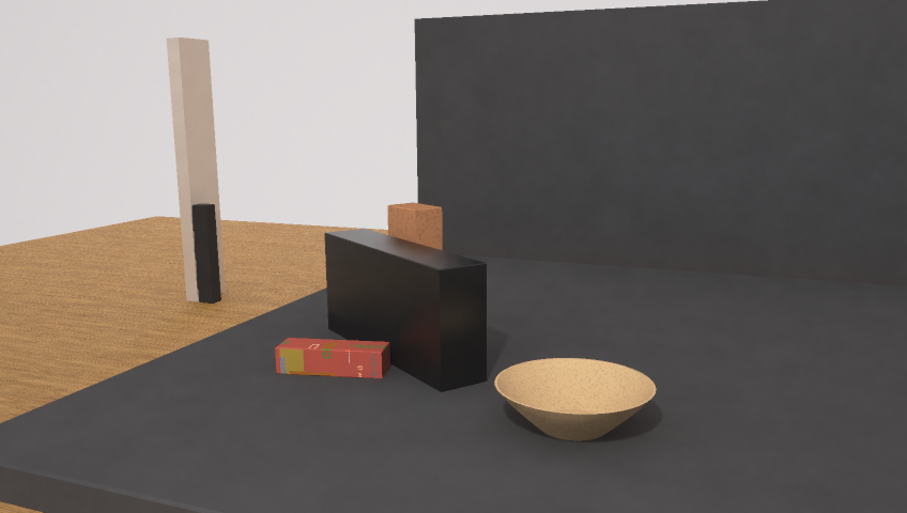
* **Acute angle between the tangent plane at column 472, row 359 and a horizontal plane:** 90 degrees
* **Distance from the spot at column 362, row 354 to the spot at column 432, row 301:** 8.5 cm
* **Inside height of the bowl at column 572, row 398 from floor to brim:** 3.0 cm
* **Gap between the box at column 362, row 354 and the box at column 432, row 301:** 0.5 cm
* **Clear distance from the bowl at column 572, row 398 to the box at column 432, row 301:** 5.4 cm
